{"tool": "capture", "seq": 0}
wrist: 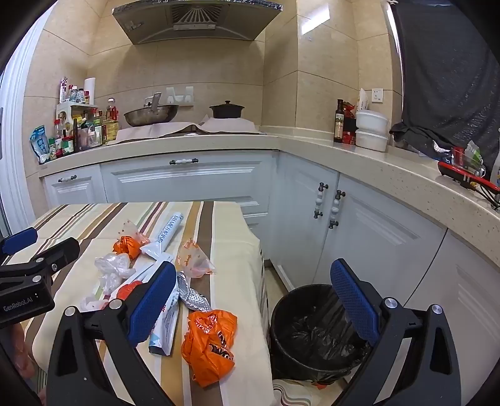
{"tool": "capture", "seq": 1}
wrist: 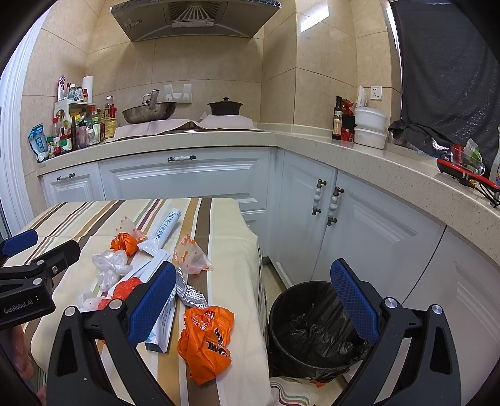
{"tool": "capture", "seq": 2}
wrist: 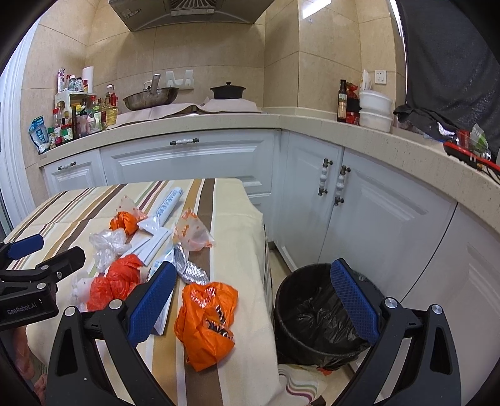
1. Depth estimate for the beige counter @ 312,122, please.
540 millimetres
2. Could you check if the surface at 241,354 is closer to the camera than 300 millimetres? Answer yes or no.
yes
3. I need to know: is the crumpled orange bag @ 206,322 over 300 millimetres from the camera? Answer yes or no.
no
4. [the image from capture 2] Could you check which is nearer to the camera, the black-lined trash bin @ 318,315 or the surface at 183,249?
the surface at 183,249
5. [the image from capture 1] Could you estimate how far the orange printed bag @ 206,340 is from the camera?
143 millimetres
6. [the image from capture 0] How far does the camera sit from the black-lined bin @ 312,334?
431 millimetres
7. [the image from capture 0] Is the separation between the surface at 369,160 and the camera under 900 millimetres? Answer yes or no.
yes
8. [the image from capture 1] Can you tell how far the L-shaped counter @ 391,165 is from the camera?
298 millimetres
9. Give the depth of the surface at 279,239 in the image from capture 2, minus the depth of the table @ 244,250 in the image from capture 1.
685 millimetres
